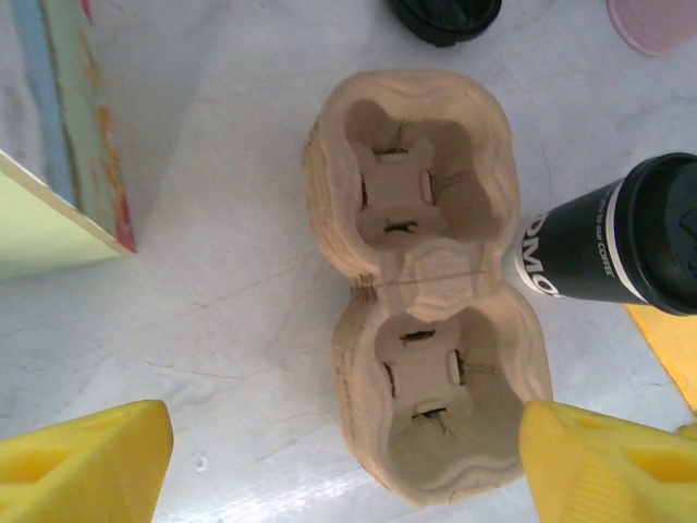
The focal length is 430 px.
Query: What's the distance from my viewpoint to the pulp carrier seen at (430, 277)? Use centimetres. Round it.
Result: 21
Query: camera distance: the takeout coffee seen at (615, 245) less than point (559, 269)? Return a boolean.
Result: true
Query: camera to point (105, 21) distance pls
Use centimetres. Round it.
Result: 26
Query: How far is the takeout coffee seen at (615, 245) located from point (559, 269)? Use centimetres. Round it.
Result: 5
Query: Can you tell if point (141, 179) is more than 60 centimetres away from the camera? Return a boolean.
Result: false
